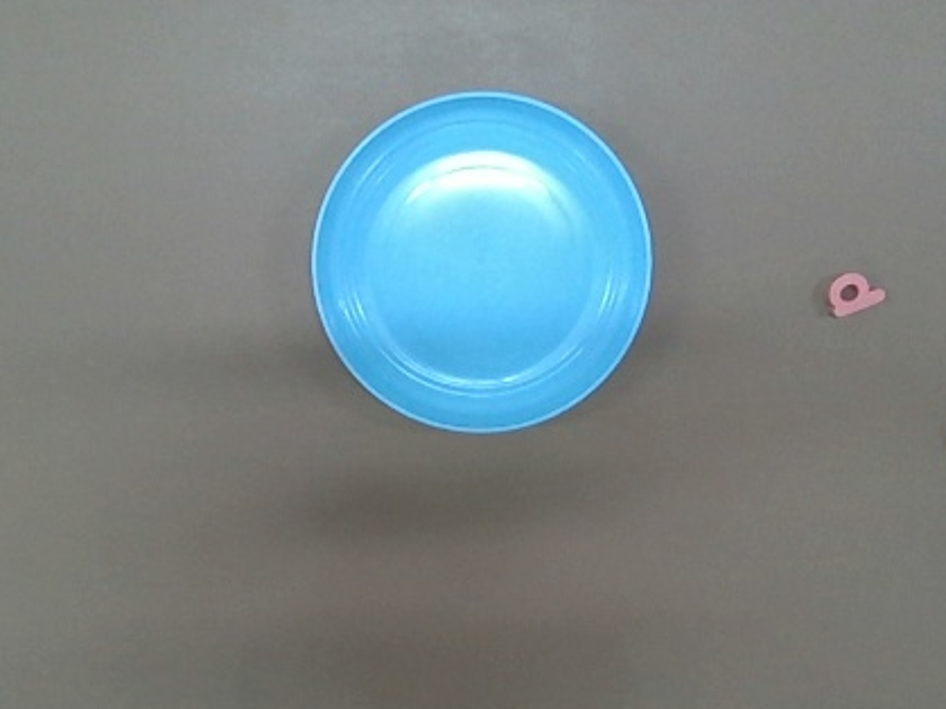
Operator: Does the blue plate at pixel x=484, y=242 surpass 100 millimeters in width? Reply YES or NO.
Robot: YES
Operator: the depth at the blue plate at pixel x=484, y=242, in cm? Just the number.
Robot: 52.2
